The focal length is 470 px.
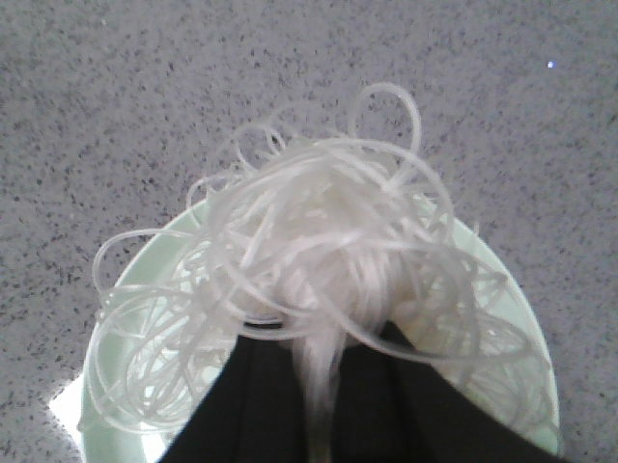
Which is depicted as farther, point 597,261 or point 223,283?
point 597,261

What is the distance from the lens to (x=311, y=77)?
28.4 centimetres

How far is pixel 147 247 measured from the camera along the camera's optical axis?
0.21 metres

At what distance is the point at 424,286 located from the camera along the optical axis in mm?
111

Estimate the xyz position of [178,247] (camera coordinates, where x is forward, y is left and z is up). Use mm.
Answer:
(213, 57, -12)

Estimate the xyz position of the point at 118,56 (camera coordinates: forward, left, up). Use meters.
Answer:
(0.284, 0.111, 0.097)

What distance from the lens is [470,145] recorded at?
0.874 ft

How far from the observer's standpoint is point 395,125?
0.887 ft

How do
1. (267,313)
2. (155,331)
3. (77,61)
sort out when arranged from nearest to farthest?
(267,313), (155,331), (77,61)

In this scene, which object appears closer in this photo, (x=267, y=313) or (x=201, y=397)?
(x=267, y=313)

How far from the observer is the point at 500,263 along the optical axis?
0.690 feet

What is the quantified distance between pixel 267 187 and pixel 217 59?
195mm

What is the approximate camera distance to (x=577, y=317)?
223mm

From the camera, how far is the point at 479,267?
0.21 meters

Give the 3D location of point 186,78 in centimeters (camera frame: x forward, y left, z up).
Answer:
(27.9, 6.9, 8.3)

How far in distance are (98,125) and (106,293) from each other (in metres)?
0.10

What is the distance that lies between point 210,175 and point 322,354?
0.17 m

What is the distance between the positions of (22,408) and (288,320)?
158 millimetres

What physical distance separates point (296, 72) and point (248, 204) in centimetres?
18.1

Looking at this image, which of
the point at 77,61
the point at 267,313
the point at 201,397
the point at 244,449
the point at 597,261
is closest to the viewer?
the point at 244,449

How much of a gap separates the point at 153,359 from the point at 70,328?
0.176 ft

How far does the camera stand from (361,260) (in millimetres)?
101

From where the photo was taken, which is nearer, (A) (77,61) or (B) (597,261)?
(B) (597,261)
